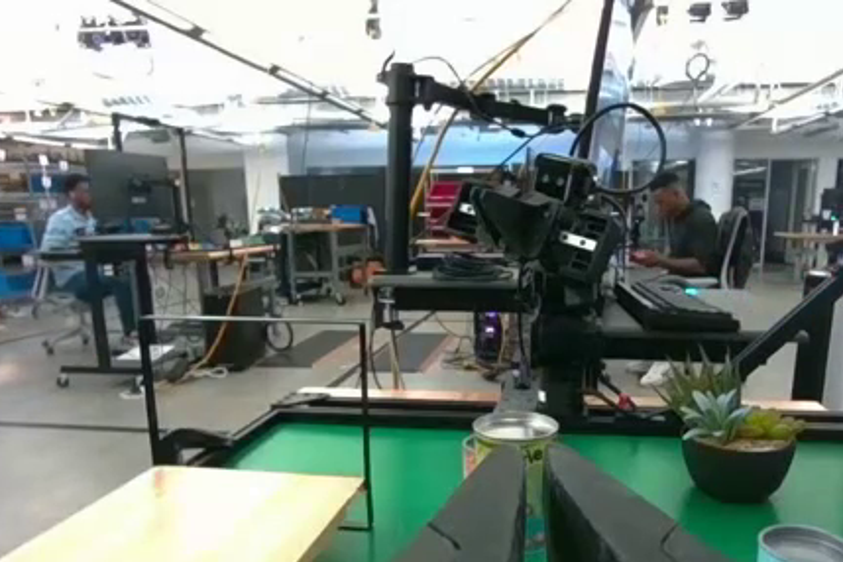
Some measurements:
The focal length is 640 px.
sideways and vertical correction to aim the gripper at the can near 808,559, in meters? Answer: Right: 0.223 meters; down: 0.229 meters.
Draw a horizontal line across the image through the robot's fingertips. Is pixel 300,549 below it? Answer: Yes.
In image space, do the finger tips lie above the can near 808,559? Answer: Yes.
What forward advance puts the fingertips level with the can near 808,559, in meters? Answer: 0.275 meters.
